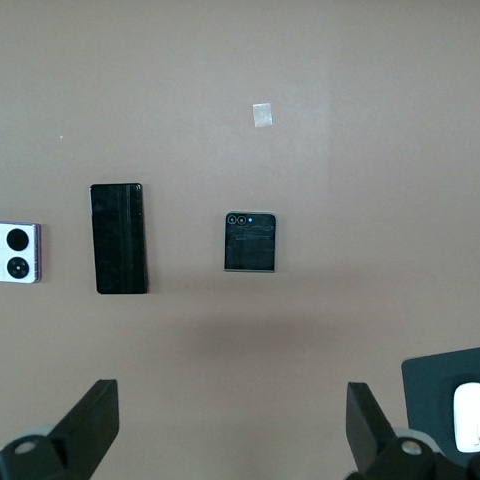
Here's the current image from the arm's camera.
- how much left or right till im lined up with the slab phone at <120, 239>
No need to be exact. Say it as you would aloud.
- one hundred eighty-five millimetres left
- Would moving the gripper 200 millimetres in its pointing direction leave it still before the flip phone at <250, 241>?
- yes
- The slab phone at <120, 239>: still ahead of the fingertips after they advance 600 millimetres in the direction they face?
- no
